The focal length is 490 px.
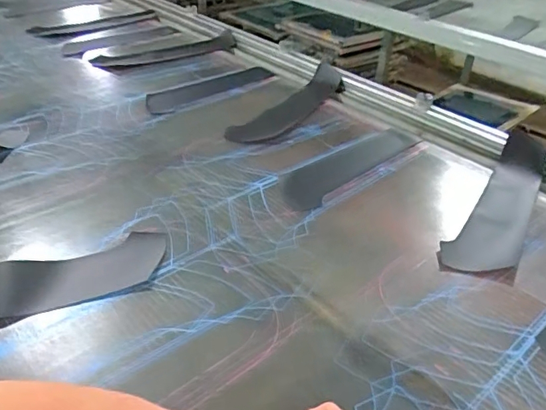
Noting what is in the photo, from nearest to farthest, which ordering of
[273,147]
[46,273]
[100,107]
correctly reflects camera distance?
[46,273] < [273,147] < [100,107]

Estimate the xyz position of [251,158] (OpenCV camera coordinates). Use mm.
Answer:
(-43, -95, 1005)

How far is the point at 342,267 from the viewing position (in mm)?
754

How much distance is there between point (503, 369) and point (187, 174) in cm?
61.9

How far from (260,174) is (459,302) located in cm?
43.4

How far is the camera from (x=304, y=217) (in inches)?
33.24

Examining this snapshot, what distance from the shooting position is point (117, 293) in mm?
688

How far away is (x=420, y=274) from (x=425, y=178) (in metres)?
0.266

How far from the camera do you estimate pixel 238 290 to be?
714 mm

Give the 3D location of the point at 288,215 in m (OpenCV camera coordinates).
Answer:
(0.026, 0.018, 0.855)

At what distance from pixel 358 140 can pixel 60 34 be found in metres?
1.113

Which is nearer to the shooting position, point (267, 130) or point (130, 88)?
point (267, 130)

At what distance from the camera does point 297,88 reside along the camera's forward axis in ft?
4.117

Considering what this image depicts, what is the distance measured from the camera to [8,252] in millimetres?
758

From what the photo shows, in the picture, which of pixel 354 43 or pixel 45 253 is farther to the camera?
pixel 354 43

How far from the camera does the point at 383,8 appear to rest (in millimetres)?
1840

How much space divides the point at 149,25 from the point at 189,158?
36.59 inches

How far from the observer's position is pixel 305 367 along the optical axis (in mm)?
602

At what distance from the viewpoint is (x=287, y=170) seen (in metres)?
0.971

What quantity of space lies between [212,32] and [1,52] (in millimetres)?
646

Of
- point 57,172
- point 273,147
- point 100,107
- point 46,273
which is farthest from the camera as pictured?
point 100,107

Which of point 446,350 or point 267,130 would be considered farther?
point 267,130

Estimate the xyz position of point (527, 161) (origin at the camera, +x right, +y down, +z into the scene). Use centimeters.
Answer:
(50.0, -8.6, 97.3)
